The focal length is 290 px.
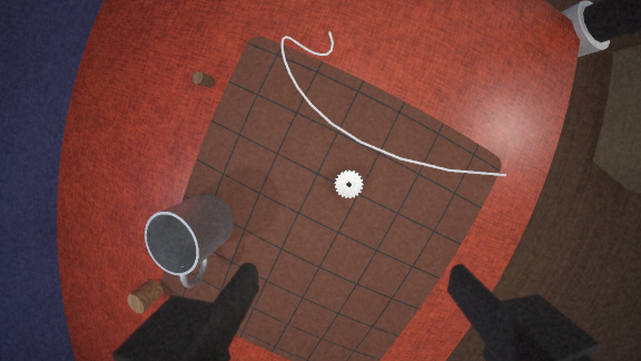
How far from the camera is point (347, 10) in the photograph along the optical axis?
329 millimetres

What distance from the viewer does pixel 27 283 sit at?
0.355 metres

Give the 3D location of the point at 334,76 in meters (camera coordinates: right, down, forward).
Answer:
(0.017, -0.131, 0.345)

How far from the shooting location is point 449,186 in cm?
35.2

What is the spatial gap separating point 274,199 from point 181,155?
0.152 metres

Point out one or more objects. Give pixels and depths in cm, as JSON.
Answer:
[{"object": "gear", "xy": [346, 187], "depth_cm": 34.7}, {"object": "cylinder", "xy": [204, 79], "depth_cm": 32.8}, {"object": "mug", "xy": [178, 241], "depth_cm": 35.4}]

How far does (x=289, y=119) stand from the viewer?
359 millimetres

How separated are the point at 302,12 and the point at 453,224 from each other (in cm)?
35.1

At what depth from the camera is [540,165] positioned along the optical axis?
33.3cm

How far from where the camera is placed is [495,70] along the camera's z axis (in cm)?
32.1

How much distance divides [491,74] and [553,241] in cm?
142.1

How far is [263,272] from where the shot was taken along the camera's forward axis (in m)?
0.395

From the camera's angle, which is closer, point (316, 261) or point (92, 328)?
point (316, 261)

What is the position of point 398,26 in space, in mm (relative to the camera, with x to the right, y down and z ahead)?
(101, -201, 326)

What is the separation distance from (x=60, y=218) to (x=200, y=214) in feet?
1.434

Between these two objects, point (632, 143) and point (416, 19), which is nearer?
point (416, 19)

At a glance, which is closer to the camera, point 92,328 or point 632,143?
point 92,328

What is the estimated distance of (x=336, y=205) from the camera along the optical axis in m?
0.370
